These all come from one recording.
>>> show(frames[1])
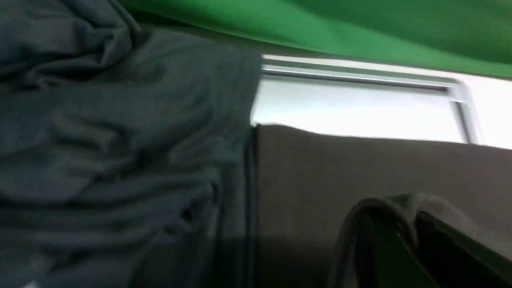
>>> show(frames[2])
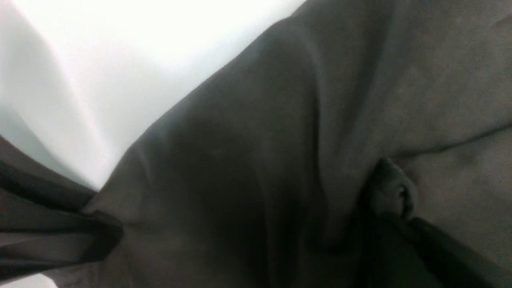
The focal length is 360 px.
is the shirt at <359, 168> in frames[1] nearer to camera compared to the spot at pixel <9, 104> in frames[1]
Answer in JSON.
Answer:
{"result": false}
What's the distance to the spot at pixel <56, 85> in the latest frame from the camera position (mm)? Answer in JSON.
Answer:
{"result_mm": 209}
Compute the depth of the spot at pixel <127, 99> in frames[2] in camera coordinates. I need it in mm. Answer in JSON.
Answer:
{"result_mm": 199}
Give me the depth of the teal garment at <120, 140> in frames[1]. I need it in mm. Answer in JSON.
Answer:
{"result_mm": 156}
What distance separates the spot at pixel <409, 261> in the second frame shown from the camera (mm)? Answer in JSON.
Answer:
{"result_mm": 86}
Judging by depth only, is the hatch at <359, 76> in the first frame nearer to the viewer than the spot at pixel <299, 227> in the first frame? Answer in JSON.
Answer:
{"result": false}
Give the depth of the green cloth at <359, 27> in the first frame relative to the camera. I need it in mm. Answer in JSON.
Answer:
{"result_mm": 258}
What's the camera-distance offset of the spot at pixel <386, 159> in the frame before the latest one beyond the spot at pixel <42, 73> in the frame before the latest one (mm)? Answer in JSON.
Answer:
{"result_mm": 102}
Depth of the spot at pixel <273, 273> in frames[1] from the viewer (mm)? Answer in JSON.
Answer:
{"result_mm": 207}
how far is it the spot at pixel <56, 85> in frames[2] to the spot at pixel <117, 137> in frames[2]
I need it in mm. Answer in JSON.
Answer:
{"result_mm": 50}
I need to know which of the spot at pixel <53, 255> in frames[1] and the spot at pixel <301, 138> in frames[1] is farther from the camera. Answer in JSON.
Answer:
{"result": "spot at pixel <301, 138> in frames[1]"}
